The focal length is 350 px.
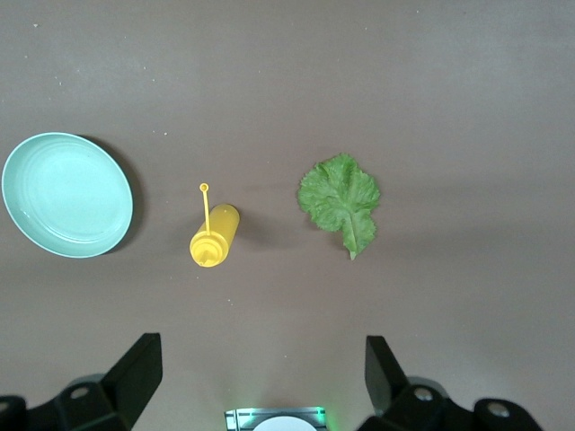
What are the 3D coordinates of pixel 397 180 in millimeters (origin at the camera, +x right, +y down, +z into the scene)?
(169, -57, 545)

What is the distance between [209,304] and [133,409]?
0.505 m

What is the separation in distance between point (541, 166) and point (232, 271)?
52.2 cm

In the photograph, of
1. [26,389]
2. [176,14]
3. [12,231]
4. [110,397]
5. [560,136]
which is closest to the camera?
[110,397]

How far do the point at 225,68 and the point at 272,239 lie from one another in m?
0.270

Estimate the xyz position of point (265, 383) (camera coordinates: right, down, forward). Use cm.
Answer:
(-4.6, 31.9, 66.1)

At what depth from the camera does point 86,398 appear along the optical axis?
0.103 metres

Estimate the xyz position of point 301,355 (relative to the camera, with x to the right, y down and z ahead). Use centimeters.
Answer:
(2.2, 25.5, 64.1)

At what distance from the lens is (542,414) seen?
676 mm

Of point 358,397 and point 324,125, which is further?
point 358,397

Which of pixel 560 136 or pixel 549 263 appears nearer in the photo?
pixel 560 136

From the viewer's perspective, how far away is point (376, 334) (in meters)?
0.626

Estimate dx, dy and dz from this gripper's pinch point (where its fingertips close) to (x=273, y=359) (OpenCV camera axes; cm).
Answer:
(-1.9, 20.6, 48.1)

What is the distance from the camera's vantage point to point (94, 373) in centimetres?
65.6

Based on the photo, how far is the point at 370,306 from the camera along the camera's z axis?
610mm

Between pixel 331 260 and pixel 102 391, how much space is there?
493 millimetres

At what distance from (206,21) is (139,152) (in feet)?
0.702

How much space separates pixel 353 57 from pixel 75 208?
1.612ft

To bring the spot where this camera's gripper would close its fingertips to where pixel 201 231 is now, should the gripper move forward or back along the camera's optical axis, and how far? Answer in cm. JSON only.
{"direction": "forward", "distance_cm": 26.9}

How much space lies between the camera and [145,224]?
0.570 metres

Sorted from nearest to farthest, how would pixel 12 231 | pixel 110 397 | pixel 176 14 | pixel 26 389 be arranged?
pixel 110 397, pixel 176 14, pixel 12 231, pixel 26 389

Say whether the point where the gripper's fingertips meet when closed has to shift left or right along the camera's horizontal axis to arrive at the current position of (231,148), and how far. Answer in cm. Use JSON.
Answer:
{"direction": "left", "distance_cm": 7.8}

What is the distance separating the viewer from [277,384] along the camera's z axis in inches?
26.05

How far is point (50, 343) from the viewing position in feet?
2.091

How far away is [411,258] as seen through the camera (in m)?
0.583

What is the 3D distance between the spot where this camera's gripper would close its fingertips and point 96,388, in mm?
75

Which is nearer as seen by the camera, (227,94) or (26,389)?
(227,94)
